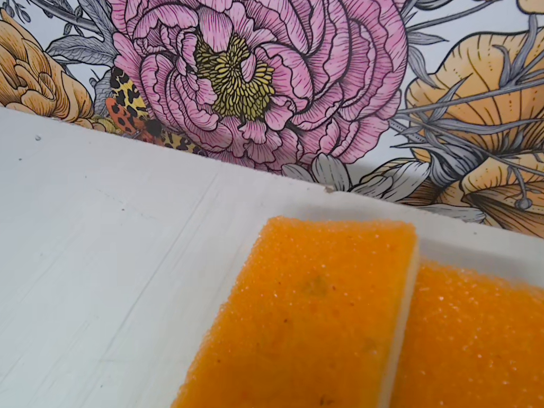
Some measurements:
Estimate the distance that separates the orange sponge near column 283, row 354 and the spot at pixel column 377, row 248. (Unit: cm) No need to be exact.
That's roughly 6cm.

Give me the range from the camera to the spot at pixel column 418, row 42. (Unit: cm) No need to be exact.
I'd say 35cm.

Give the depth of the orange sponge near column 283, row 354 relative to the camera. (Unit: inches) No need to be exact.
That's 5in.

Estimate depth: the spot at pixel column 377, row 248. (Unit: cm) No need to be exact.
It's about 15cm away.

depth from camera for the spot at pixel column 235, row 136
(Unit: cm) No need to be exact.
47cm, roughly.

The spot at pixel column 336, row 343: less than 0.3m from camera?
Yes.

